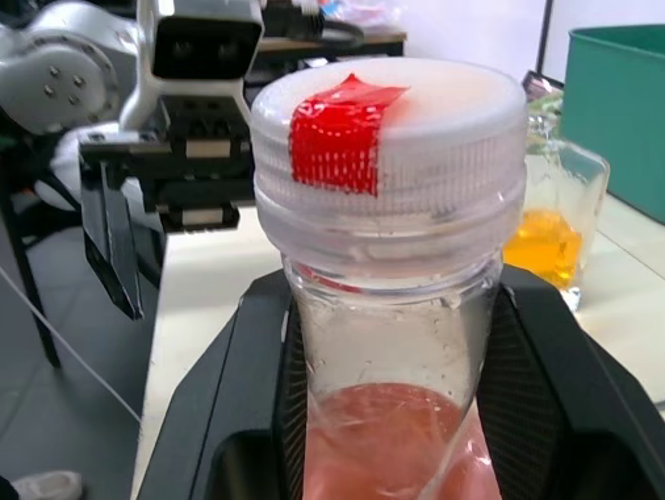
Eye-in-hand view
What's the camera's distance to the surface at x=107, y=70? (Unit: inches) 10.6 in.
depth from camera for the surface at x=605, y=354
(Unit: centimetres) 6.5 cm.
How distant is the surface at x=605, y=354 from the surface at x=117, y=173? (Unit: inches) 8.1 in.
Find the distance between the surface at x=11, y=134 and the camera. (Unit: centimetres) 29.8 cm.
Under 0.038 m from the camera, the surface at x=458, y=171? Nope.
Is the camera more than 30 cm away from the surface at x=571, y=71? Yep.
